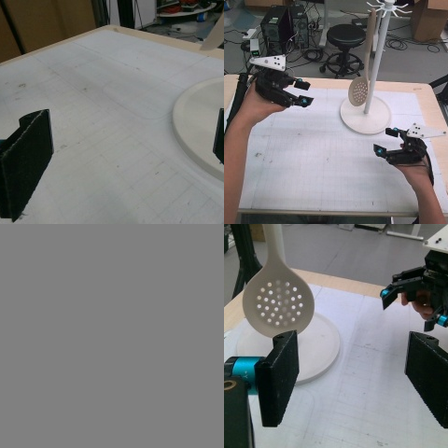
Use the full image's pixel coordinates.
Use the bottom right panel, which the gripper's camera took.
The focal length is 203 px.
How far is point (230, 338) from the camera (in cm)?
42.6
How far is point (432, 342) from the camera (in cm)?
9.1
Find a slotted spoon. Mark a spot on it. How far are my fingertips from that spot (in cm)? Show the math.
Where the fingertips would meet: at (350, 349), depth ≈ 11.4 cm
Slotted spoon: at (277, 305), depth ≈ 32.2 cm
Forward = object depth − fingertip depth = 32.2 − 11.4 = 20.8 cm
Right of the fingertips ≈ -9.8 cm
Down from the fingertips ≈ -5.6 cm
Total distance = √(forward² + right² + down²) = √(20.8² + (-9.8)² + (-5.6)²) = 23.7 cm
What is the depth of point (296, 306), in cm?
32.3
